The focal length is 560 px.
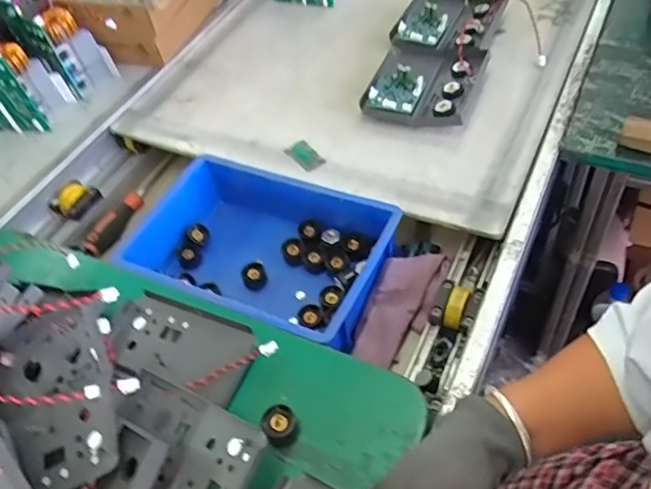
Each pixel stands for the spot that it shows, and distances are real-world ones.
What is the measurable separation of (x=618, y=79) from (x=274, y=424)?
63.5 cm

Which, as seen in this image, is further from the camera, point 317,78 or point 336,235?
point 317,78

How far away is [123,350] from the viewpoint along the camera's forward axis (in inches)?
22.79

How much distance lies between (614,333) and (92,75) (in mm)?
833

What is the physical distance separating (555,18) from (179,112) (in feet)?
1.957

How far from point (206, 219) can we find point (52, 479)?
38.7cm

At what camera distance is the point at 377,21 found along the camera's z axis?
967 millimetres

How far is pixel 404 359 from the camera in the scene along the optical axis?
631mm

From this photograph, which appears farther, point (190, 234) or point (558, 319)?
point (558, 319)

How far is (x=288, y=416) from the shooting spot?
1.649 ft

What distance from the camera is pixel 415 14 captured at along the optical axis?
0.861 meters

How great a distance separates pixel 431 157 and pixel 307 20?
40.4 cm

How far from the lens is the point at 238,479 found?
438 mm

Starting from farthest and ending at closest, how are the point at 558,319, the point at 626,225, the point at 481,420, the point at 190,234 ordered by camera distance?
the point at 626,225
the point at 558,319
the point at 190,234
the point at 481,420

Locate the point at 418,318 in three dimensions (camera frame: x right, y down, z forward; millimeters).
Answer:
(109, 86, 648)

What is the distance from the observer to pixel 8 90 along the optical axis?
80.6cm

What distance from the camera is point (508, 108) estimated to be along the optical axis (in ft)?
2.471

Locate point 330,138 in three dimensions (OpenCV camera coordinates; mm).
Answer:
(7, -144, 760)

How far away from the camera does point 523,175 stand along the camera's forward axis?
27.13 inches

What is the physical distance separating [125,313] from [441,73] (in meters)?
0.539

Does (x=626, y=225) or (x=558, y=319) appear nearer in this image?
(x=558, y=319)

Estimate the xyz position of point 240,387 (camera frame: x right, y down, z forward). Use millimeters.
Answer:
(-79, 135, 531)

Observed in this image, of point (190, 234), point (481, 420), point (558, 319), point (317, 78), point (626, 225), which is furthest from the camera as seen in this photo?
point (626, 225)
